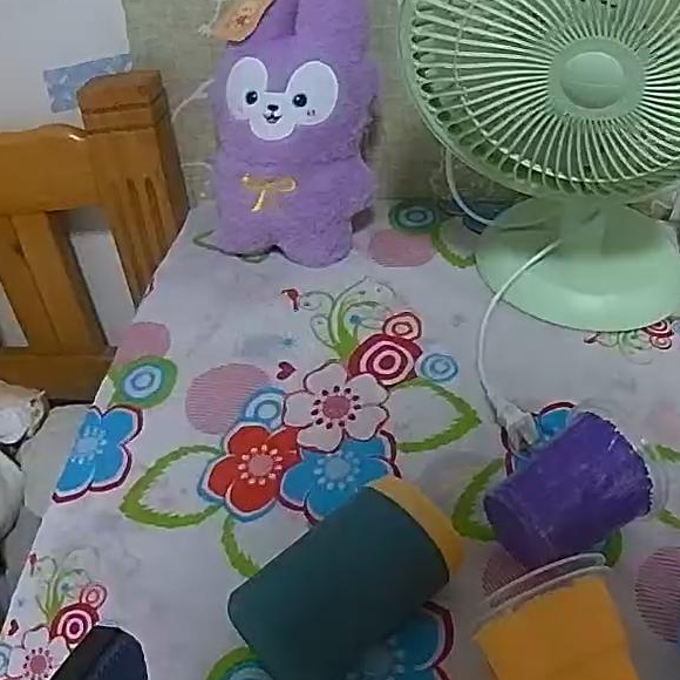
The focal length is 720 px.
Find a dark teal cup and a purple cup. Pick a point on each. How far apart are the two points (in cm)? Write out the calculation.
Dark teal cup: pixel (340, 589), depth ≈ 32.8 cm
Purple cup: pixel (569, 489), depth ≈ 36.1 cm
Difference in the image plane ≈ 12.0 cm
Depth difference = 36.1 − 32.8 = 3.3 cm
Distance = √(difference in the image plane² + depth difference²) = √(12.0² + 3.3²) = 12.4 cm
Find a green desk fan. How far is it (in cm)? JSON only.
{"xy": [592, 90], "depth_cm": 35.0}
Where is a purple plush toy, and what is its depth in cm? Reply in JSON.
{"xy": [293, 137], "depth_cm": 50.4}
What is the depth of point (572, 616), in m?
0.308
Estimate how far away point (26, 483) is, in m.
0.639
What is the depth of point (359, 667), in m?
0.353
